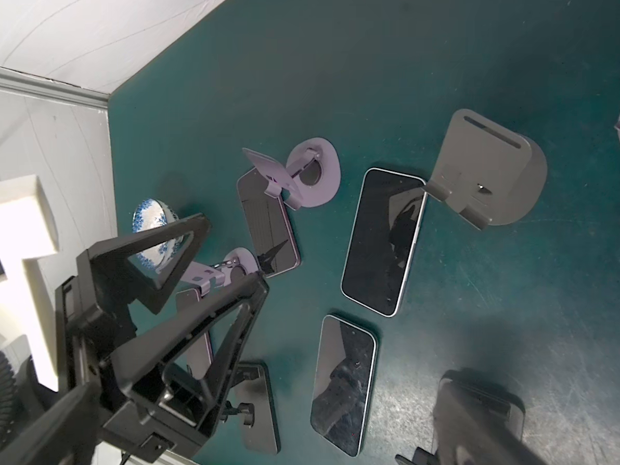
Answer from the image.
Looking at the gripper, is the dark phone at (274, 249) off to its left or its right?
right
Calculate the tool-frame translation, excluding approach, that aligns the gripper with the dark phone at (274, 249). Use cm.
1.7 right, 18.8 down
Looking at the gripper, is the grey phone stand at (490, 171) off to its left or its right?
right
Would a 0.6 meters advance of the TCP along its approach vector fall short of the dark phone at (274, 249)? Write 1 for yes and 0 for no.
0
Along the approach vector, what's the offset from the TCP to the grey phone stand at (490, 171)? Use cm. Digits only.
19.0
